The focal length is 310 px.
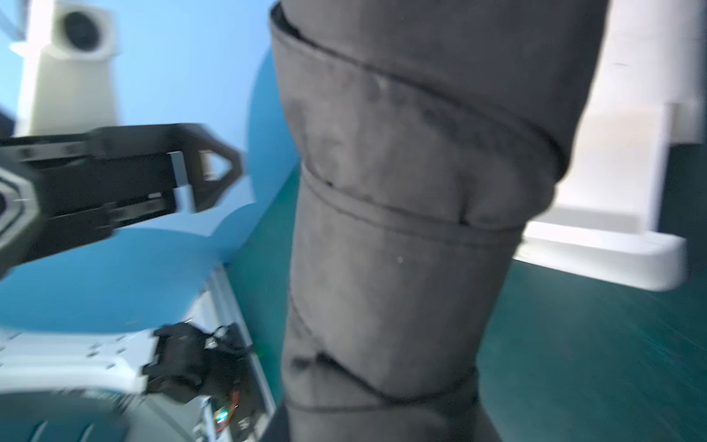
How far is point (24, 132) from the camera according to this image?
0.597 feet

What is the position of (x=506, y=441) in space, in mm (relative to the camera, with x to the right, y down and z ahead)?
(137, 181, 290)

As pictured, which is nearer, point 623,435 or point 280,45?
point 280,45

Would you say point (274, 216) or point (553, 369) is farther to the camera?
point (274, 216)

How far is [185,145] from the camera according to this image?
0.809ft

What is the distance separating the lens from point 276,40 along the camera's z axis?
60 mm

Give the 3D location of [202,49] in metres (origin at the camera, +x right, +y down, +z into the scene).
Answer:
(-0.325, -0.347, 0.655)

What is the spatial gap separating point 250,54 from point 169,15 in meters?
0.166

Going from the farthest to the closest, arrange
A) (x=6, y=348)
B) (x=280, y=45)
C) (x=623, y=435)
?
(x=6, y=348)
(x=623, y=435)
(x=280, y=45)

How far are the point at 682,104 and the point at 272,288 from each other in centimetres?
63.2

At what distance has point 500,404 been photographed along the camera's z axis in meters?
0.303

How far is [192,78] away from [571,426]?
2.617ft

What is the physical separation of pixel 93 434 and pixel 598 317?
38.71 inches

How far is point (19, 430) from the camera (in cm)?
67.7

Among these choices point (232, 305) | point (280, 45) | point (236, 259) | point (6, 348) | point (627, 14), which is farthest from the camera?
point (236, 259)

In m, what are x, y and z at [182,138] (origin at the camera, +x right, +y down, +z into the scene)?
(-0.133, -0.061, 0.244)

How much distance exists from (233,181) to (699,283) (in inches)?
14.83

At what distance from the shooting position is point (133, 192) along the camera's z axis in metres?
0.222

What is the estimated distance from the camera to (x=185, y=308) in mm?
831

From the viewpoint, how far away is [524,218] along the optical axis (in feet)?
0.218

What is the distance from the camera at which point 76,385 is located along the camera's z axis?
44.5 cm

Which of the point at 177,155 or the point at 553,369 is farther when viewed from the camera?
the point at 553,369

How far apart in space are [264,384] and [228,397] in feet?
0.245
